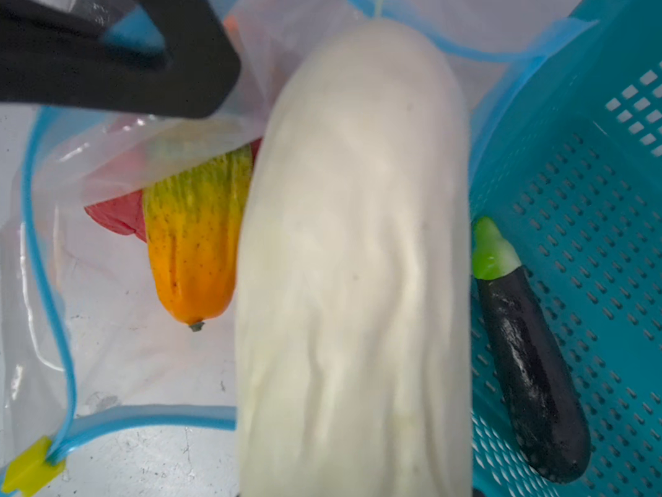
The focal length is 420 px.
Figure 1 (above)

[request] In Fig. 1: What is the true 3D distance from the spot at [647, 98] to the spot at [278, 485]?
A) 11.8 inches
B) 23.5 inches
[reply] A)
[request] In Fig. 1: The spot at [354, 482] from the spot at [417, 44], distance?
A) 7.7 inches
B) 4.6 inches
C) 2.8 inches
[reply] C)
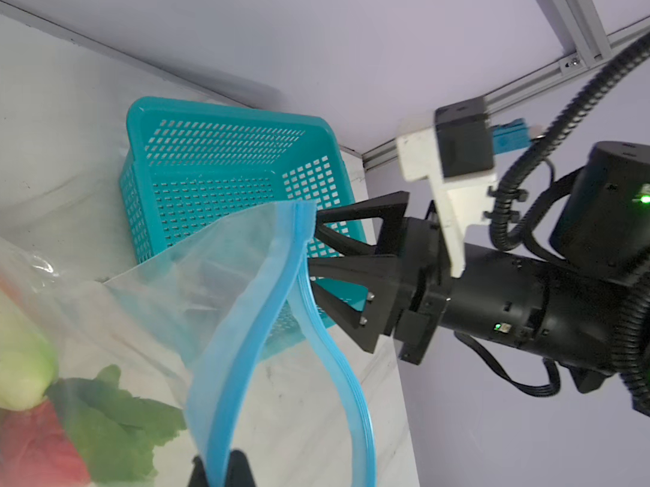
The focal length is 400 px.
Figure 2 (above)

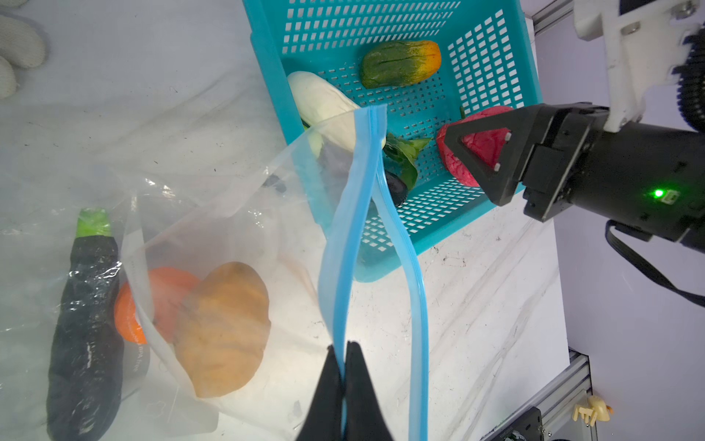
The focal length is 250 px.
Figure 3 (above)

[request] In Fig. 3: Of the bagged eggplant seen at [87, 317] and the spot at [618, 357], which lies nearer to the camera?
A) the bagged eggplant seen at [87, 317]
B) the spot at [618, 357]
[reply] A)
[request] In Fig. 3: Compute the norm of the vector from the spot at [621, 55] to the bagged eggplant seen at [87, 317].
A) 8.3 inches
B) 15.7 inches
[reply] B)
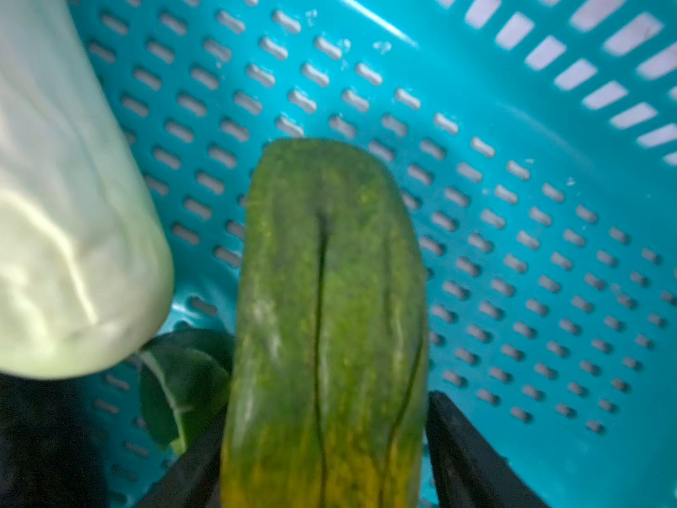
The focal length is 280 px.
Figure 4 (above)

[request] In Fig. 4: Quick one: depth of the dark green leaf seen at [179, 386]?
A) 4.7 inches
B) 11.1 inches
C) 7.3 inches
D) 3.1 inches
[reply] D)
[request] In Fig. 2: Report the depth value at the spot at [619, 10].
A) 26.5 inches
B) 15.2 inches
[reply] A)
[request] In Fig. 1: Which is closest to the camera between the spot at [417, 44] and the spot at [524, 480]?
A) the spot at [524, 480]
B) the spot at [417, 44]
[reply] B)
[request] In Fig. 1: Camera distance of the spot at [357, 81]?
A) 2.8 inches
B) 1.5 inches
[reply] A)
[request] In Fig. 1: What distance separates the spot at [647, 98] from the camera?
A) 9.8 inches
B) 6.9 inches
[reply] A)
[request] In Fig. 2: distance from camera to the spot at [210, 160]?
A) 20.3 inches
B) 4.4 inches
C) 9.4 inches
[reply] A)
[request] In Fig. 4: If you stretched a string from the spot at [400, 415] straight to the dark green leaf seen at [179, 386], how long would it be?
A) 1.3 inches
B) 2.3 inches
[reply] B)
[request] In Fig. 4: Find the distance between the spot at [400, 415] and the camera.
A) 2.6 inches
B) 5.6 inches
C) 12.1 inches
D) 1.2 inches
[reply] A)
